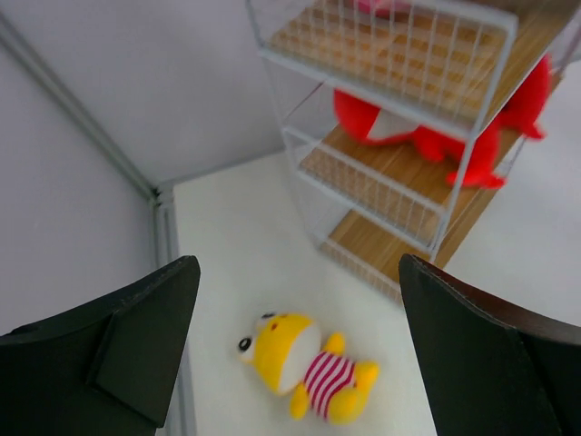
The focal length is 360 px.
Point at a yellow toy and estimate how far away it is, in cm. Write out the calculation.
Location: (328, 381)
Edges: (256, 325), (360, 412)
Span in the image = sqrt((360 - 256)**2 + (412 - 325)**2) = 136 px
Physical span ~ 19.1 cm
Depth = focal length * physical span / span in the image = 360 * 19.1 / 136 = 50.6 cm
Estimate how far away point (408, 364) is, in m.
0.53
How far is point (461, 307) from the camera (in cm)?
9.1
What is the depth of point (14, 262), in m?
0.40
